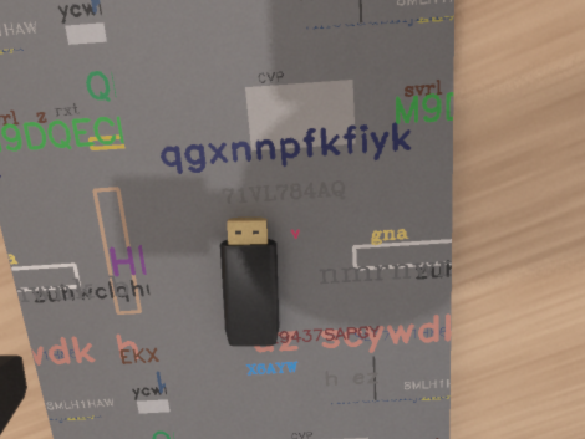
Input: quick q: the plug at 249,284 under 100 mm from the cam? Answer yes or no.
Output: no
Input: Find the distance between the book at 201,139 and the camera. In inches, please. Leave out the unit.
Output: 7.1
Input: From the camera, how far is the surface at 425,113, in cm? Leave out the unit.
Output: 17.4
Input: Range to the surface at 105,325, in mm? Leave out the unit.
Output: 204
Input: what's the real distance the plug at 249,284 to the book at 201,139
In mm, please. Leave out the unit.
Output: 55
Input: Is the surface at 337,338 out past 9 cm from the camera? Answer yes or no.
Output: yes
